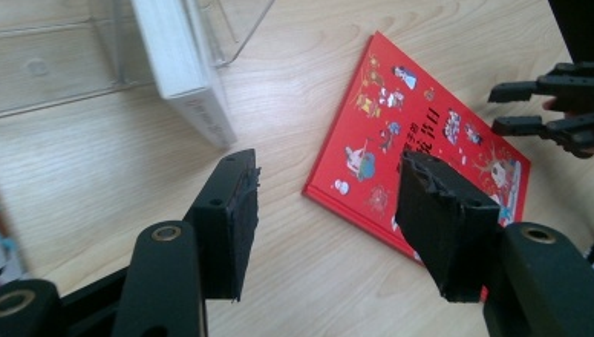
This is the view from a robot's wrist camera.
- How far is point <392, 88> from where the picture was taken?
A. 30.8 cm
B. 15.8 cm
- A
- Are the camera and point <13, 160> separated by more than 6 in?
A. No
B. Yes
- B
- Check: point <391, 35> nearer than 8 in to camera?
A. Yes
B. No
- B
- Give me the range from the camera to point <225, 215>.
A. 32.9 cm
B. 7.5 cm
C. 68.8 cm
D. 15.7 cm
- B
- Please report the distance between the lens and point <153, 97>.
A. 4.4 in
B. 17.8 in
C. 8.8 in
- C
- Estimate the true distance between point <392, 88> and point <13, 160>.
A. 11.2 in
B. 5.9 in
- A
